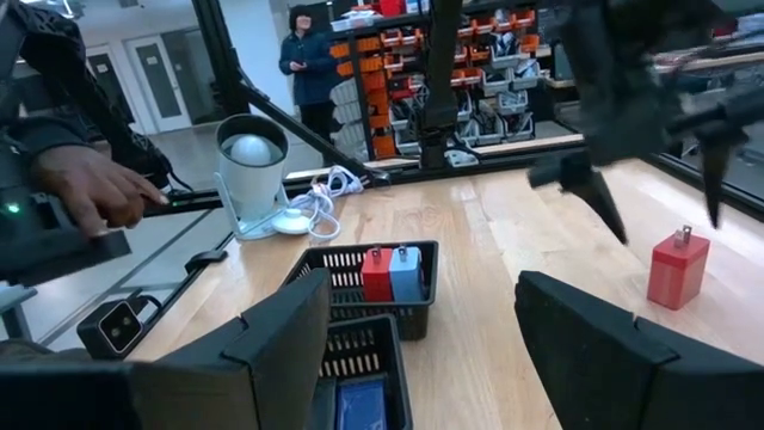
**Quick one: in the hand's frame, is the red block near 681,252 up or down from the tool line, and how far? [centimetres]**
8.9 cm down.

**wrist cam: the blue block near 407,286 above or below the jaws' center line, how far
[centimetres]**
13.8 cm down.

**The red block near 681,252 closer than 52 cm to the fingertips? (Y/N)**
Y.

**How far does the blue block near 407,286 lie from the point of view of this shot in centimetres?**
Around 37.2 cm.

